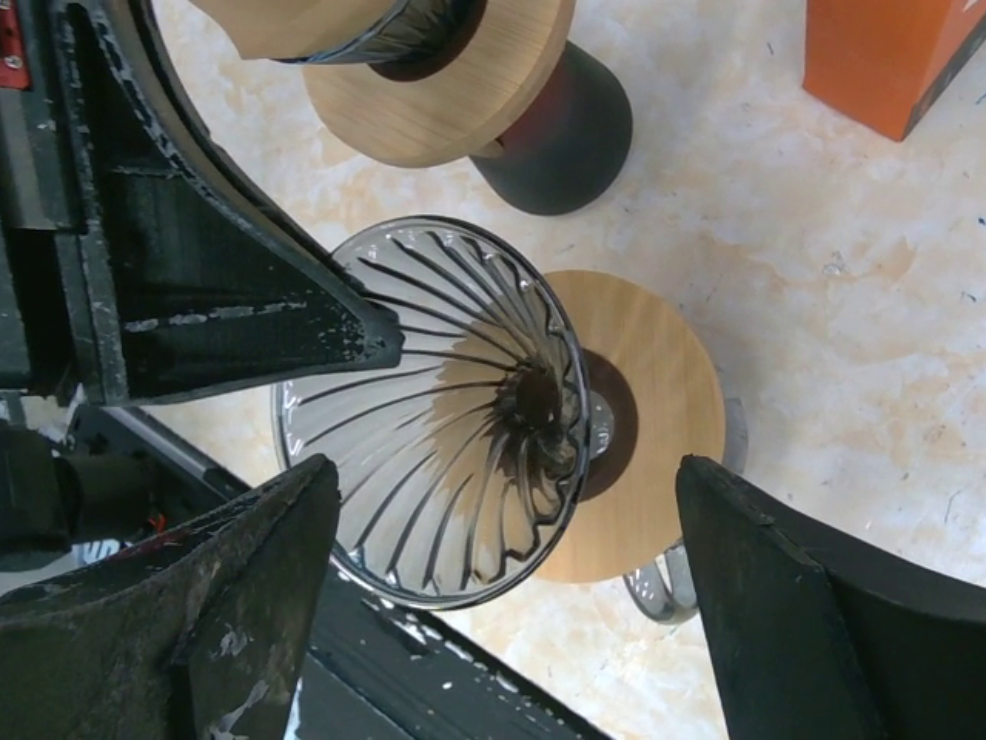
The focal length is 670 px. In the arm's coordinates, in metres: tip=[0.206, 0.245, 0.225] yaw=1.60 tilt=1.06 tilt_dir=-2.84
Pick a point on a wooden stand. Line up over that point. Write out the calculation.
Wooden stand: at (649, 358)
Where the gripper would land: (639, 464)
Error right in the image ≈ 0.005 m
Error up in the image ≈ 0.039 m
Image right, in the arm's axes = (cos(yaw), sin(yaw)) = (cos(1.60), sin(1.60)) = (-0.029, 1.000)
Image up, in the arm's axes = (-sin(yaw), cos(yaw)) = (-1.000, -0.029)
Move = error right × image right + error up × image up = 0.005 × (-0.029, 1.000) + 0.039 × (-1.000, -0.029) = (-0.039, 0.004) m
Target = tip + move = (0.206, 0.245) + (-0.039, 0.004) = (0.167, 0.249) m
Length of the move = √((-0.039)² + 0.004²) = 0.039 m
Lined up before moving (within 0.02 m)? 0.039 ≥ 0.02, so no
